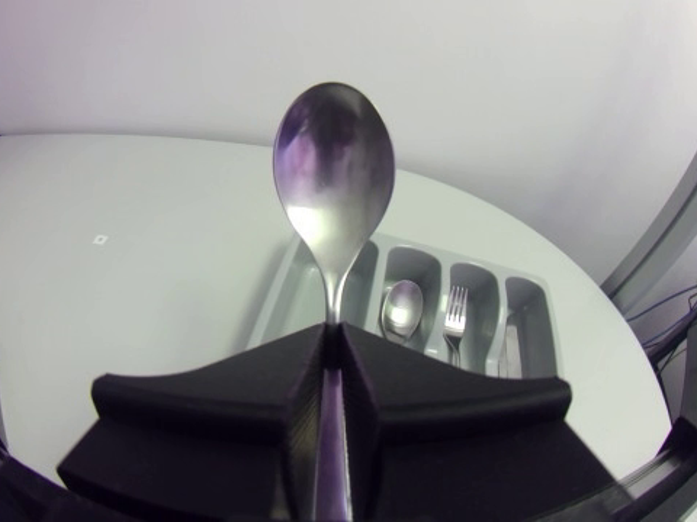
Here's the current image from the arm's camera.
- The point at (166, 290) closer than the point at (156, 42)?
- yes
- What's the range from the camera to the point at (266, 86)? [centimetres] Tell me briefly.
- Roughly 46.2 cm from the viewpoint.
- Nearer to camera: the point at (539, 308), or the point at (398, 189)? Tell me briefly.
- the point at (539, 308)
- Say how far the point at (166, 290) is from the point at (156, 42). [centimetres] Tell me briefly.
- About 42.1 cm.
